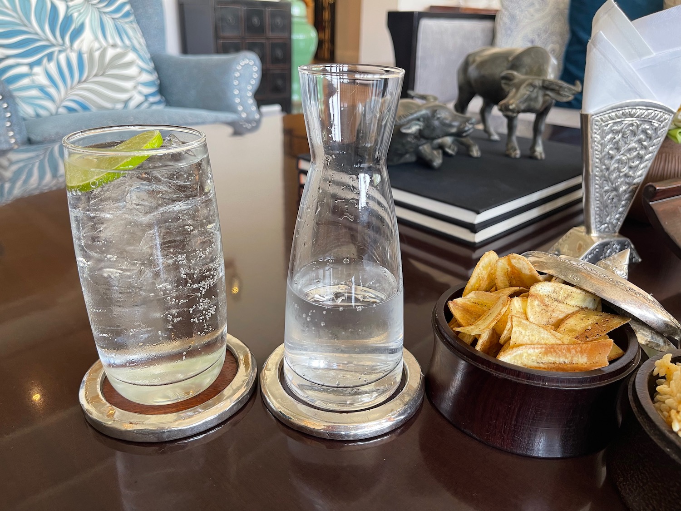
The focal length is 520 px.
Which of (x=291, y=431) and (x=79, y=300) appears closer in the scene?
(x=291, y=431)

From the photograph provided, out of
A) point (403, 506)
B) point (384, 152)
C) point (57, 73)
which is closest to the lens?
point (403, 506)

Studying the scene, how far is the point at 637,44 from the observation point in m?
0.51

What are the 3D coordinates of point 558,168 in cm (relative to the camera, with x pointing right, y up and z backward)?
(35, 14, -82)

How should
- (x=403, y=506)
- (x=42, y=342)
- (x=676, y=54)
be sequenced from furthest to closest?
1. (x=676, y=54)
2. (x=42, y=342)
3. (x=403, y=506)

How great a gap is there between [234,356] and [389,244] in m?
0.15

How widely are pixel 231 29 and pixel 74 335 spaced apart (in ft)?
9.50

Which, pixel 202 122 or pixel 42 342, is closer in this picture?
pixel 42 342

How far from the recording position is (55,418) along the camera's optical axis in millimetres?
339

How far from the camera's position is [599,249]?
0.58 metres

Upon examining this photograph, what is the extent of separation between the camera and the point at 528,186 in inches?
28.3

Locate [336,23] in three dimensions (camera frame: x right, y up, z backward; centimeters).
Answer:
(-4, 210, -471)

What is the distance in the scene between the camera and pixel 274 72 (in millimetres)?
3230

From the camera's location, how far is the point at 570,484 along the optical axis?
0.97ft

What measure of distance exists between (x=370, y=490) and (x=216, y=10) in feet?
9.93

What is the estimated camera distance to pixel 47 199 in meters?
0.74

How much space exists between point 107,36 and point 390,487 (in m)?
2.12

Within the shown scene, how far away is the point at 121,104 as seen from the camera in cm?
200

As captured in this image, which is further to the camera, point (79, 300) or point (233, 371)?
point (79, 300)

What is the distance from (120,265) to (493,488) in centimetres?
25

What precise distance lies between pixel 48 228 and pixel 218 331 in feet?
1.39

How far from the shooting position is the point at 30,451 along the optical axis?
31cm

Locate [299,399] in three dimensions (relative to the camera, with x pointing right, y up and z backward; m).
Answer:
(-0.03, -0.10, -0.35)
